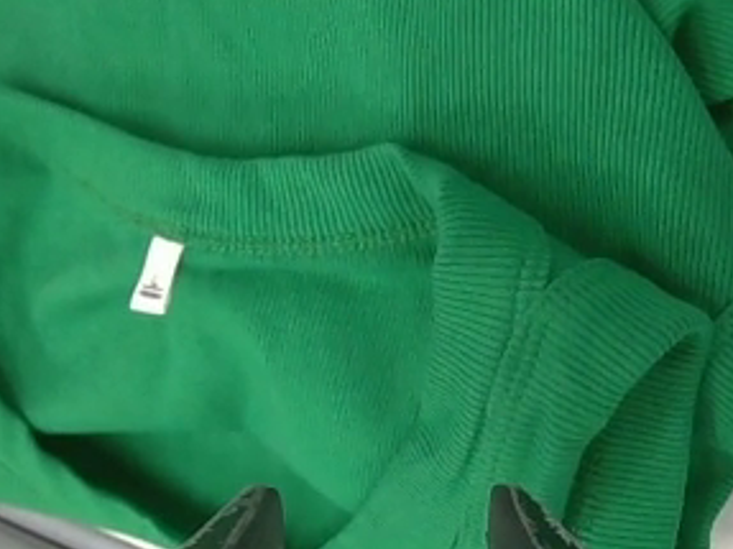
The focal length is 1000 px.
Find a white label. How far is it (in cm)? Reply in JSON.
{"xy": [149, 297], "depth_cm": 23.6}
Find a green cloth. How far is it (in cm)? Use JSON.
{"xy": [333, 16], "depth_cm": 22.2}
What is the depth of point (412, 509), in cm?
22.9
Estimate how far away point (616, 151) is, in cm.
19.6
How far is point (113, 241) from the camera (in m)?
0.256
